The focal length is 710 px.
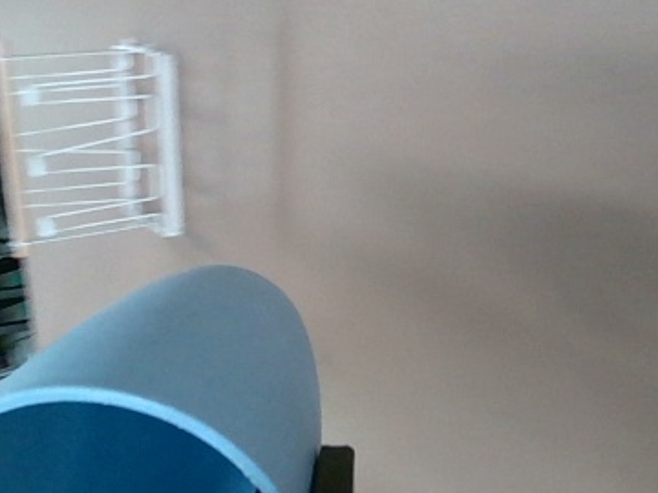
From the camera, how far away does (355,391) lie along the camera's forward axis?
69.1 centimetres

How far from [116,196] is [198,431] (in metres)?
0.974

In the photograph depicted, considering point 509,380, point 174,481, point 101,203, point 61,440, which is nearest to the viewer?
point 61,440

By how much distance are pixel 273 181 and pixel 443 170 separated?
0.242 metres

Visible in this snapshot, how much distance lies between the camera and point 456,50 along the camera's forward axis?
1.655 feet

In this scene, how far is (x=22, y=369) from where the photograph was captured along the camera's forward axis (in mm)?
135

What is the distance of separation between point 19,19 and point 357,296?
0.994 meters

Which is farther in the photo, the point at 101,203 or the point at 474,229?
the point at 101,203

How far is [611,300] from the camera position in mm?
446

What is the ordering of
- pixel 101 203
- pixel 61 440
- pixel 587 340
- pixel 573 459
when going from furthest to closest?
pixel 101 203, pixel 573 459, pixel 587 340, pixel 61 440

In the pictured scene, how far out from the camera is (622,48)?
0.405m

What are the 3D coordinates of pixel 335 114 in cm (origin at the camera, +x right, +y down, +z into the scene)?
(0.6, -11.9, 63.0)

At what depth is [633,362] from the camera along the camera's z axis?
442 mm

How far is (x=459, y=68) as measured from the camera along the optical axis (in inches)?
19.86

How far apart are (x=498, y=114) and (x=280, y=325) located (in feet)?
1.164

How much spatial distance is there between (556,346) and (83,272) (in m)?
1.013

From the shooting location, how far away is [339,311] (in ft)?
2.252

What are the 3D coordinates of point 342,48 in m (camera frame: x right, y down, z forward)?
(0.012, -0.170, 0.602)

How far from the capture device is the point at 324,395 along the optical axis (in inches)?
29.02

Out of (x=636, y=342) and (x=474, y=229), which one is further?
(x=474, y=229)

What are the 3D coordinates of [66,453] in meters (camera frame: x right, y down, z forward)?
(-0.066, 0.052, 0.182)

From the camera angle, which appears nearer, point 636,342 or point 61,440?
point 61,440

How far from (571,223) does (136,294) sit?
1.164ft
